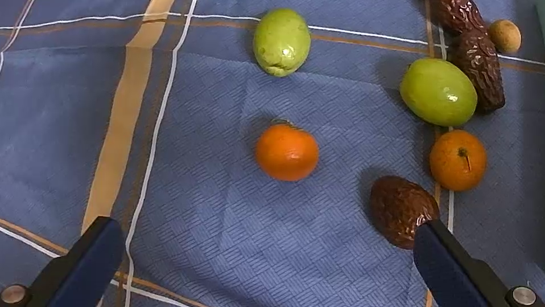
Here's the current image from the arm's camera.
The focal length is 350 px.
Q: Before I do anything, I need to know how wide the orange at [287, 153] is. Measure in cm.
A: 3.7
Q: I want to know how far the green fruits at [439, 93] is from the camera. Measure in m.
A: 0.185
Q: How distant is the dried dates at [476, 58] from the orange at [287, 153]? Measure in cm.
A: 13.6
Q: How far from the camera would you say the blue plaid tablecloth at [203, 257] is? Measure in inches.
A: 7.9
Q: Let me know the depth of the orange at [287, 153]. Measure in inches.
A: 7.4
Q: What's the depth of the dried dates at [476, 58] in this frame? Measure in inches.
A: 7.6
